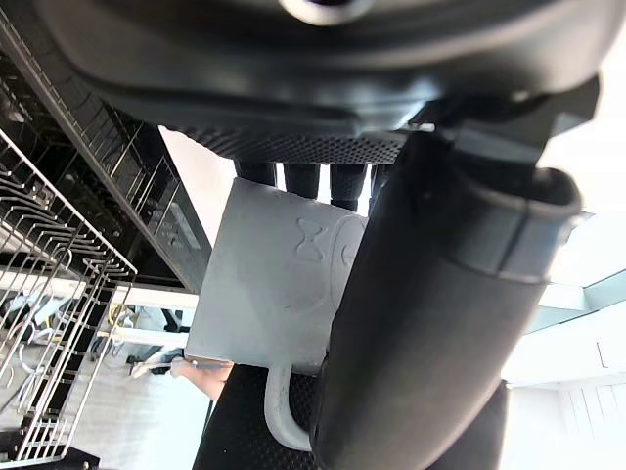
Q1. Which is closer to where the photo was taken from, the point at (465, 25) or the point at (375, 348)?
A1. the point at (465, 25)

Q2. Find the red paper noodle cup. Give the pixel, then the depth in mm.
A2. This photo doesn't show any red paper noodle cup.

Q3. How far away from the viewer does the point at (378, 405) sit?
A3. 61 millimetres

